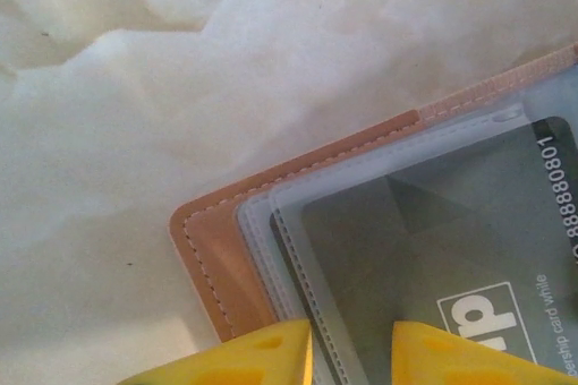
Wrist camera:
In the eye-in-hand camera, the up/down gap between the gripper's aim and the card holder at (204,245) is 2.0 cm up.
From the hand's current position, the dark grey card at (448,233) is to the right.
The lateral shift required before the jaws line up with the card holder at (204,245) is 3.0 cm to the left.
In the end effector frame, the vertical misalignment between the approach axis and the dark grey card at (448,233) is 2.4 cm up.
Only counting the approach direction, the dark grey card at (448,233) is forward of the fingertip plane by 0.6 cm.
